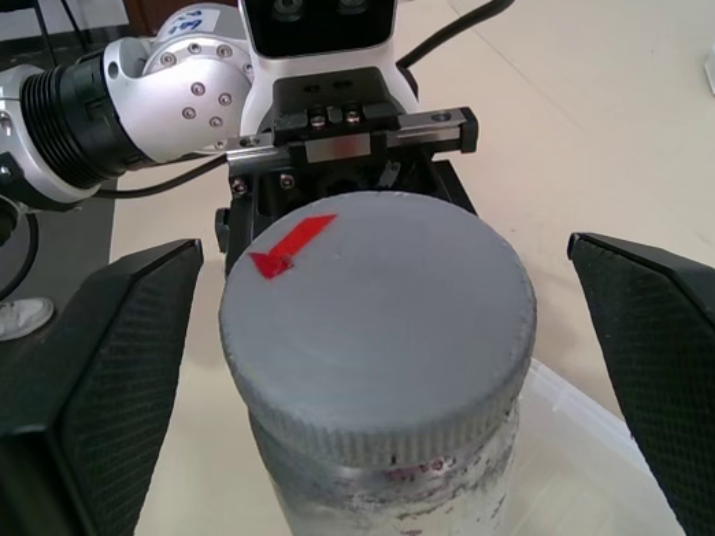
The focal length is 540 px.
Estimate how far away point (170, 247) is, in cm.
9.0
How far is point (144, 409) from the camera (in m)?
0.072
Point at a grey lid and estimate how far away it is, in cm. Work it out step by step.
Location: (380, 354)
Opposite edges: (222, 330), (534, 330)
Span in the image = 534 - 222 = 312 px
True span ~ 4.5 cm
Distance = focal length * true span / span in the image = 540 * 4.5 / 312 = 7.8 cm
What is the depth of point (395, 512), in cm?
8.0
